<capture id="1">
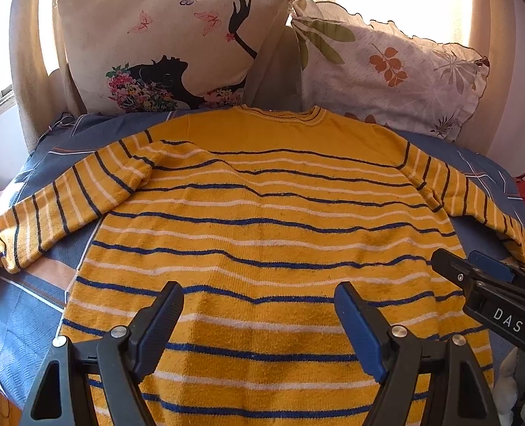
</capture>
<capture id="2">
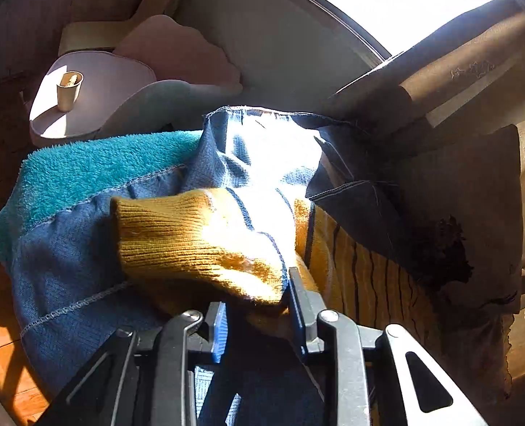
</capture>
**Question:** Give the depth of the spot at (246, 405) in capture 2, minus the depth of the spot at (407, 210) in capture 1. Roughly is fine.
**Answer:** -14 centimeters

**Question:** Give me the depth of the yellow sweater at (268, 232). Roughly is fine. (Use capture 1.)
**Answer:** 19 centimeters

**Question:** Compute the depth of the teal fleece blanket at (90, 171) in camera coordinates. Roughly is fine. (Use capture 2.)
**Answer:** 9 centimeters

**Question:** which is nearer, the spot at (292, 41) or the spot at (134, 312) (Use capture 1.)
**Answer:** the spot at (134, 312)

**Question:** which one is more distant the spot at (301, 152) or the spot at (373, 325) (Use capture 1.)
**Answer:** the spot at (301, 152)

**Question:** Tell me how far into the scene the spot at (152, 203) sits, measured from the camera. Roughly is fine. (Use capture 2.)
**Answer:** 9 centimeters

